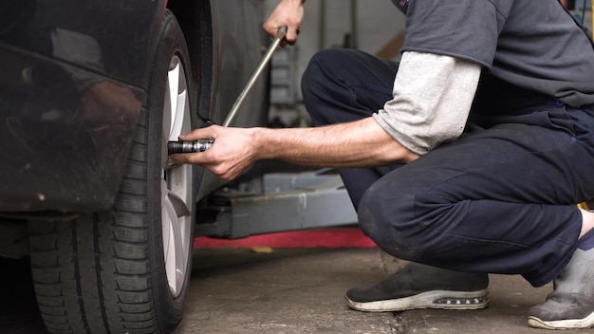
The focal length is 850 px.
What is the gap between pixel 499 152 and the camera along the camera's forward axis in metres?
2.06

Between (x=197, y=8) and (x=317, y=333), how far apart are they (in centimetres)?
85

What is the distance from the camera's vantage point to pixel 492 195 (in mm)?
2023

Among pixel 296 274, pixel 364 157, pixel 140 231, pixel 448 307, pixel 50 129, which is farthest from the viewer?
pixel 296 274

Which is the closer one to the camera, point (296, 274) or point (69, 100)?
point (69, 100)

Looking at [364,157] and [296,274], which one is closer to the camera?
[364,157]

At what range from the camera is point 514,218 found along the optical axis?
203 centimetres

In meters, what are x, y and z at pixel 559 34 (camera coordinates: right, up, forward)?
(0.65, 0.33, 2.11)

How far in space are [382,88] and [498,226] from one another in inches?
25.5

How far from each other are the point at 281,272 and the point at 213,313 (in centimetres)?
78

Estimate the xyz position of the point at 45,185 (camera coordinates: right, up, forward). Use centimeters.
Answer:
(-42, -3, 142)

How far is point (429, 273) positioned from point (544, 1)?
0.82 metres

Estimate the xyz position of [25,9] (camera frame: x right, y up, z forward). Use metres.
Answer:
(-0.42, 0.25, 1.33)

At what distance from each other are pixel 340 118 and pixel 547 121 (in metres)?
0.63

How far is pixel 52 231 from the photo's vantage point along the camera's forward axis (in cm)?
167

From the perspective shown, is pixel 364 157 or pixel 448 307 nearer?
pixel 364 157

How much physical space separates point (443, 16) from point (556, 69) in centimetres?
40

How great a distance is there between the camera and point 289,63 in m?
6.52

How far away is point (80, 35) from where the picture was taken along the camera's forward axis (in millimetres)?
1410

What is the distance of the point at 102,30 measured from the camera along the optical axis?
1447 mm

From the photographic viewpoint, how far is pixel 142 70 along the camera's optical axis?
5.13ft

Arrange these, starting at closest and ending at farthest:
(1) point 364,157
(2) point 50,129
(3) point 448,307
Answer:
(2) point 50,129 → (1) point 364,157 → (3) point 448,307

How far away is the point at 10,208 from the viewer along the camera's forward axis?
1438 millimetres
